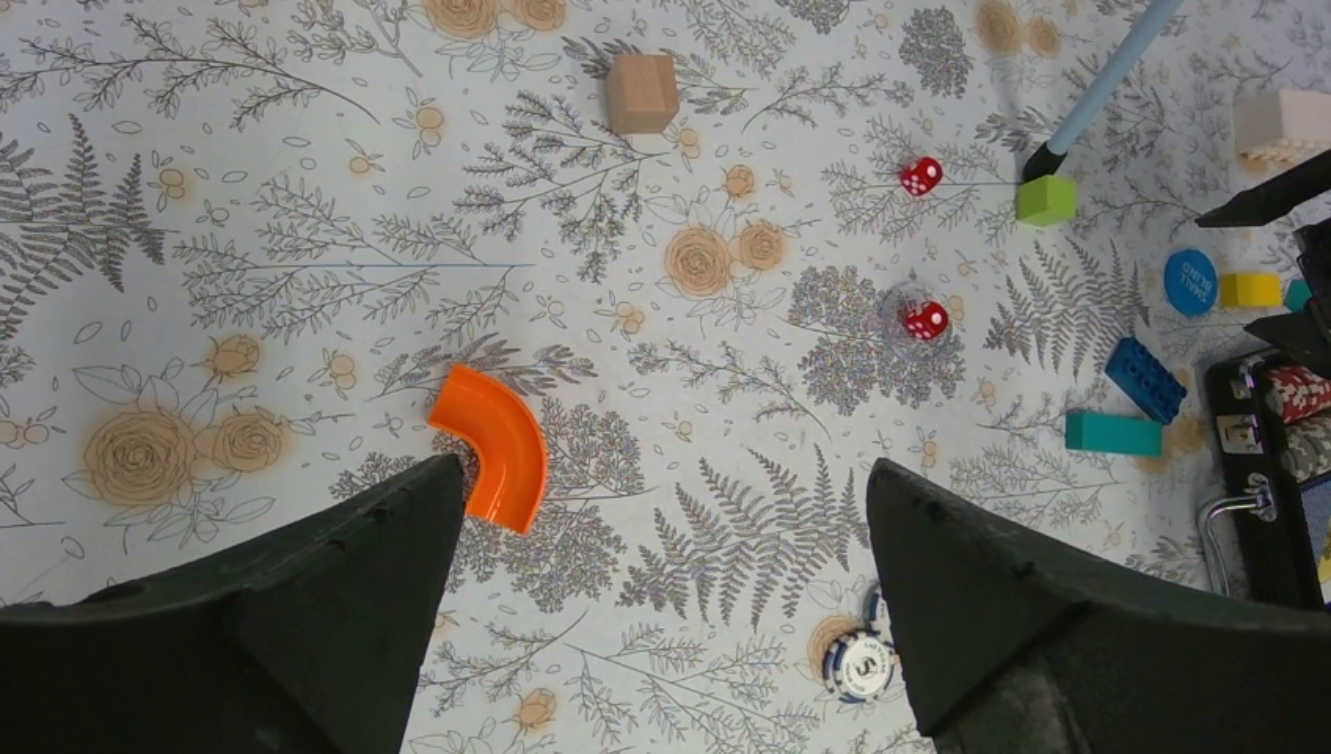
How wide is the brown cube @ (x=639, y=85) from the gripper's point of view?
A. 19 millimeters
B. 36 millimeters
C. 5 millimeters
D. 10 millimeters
B
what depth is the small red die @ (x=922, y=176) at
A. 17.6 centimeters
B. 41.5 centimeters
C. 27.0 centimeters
B
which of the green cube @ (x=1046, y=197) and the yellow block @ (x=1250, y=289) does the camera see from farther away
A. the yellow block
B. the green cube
A
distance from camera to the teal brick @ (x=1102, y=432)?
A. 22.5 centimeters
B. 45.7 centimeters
B
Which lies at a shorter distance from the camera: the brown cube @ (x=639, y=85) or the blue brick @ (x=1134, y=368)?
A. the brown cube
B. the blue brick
A
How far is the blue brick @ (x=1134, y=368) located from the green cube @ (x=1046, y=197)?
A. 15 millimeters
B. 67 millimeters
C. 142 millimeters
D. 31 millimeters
C
